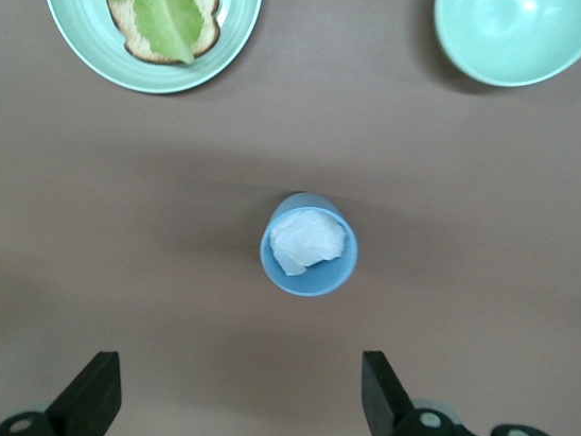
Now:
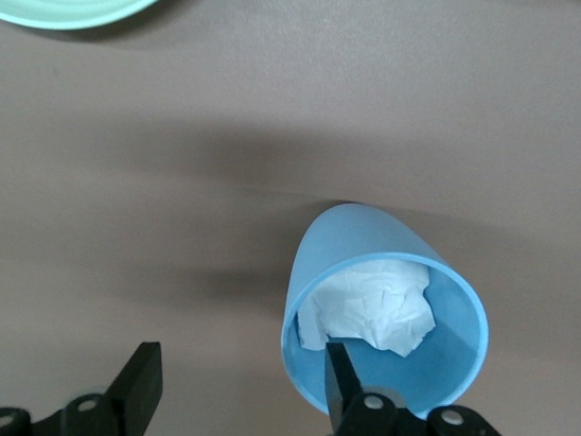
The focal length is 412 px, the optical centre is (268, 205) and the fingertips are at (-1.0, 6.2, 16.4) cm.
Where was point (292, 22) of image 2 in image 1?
[279, 88]
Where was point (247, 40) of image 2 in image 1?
[254, 98]
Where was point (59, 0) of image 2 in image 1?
[153, 75]
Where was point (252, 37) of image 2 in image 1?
[257, 96]
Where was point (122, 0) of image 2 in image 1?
[188, 76]
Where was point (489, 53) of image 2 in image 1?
[387, 107]
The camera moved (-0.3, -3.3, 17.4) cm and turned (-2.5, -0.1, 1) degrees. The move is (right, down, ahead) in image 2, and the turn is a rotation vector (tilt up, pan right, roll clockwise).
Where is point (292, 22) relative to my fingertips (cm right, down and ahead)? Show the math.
Same point in image 1: (279, 88)
Lens distortion: small
Corrected for the turn = (279, 88) rotated by (2.5, 0.1, -1) degrees = (278, 68)
Parallax in y = 68 - 22 = 46 px
Pixels from centre = 68 - 205 = -137 px
Depth = (focal length * move down - pixels from centre * move ahead) / parallax = (412 * (-3.3) - (-137) * 17.4) / 46 = (-1359.6 - (-2383.8)) / 46 = 1024.2 / 46 = 22.3 cm
Right of the camera = (x - centre x) * depth / focal length = (292 - 268) * 22.3 / 412 = 1.3 cm
Down from the camera = (y - centre y) * depth / focal length = (22 - 205) * 22.3 / 412 = -9.9 cm
From the fingertips = (right, down, depth) - fingertips = (1.3, -9.9, 22.3) - (-1.0, 6.2, 16.4) = (2.3, -16.1, 5.9) cm
Would the fingertips close on that exact spot? no
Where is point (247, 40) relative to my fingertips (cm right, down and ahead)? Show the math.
Same point in image 1: (254, 98)
Lens distortion: small
Corrected for the turn = (254, 98) rotated by (2.5, 0.1, -1) degrees = (253, 79)
Parallax in y = 79 - 40 = 39 px
Pixels from centre = 79 - 205 = -126 px
Depth = (focal length * move down - pixels from centre * move ahead) / parallax = (412 * (-3.3) - (-126) * 17.4) / 39 = (-1359.6 - (-2192.4)) / 39 = 832.8 / 39 = 21.4 cm
Right of the camera = (x - centre x) * depth / focal length = (247 - 268) * 21.4 / 412 = -1.1 cm
Down from the camera = (y - centre y) * depth / focal length = (40 - 205) * 21.4 / 412 = -8.6 cm
From the fingertips = (right, down, depth) - fingertips = (-1.1, -8.6, 21.4) - (-1.0, 6.2, 16.4) = (-0.1, -14.8, 5.0) cm
Would the fingertips close on that exact spot? no
